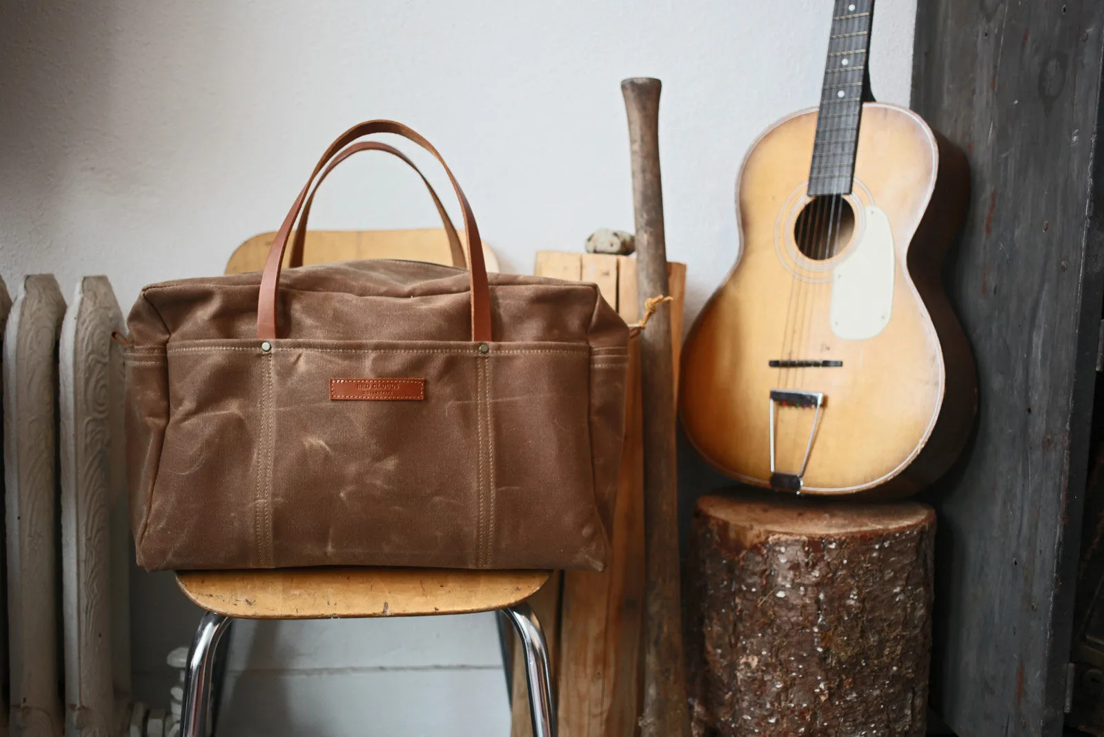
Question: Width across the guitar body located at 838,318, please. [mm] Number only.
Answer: 312

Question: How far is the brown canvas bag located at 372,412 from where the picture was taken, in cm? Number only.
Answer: 106.3

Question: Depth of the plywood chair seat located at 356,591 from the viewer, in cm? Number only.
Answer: 106.4

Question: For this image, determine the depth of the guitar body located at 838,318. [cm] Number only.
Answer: 131.0

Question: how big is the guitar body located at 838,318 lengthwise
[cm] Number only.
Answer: 48.1

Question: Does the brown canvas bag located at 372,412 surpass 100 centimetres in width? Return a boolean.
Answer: False

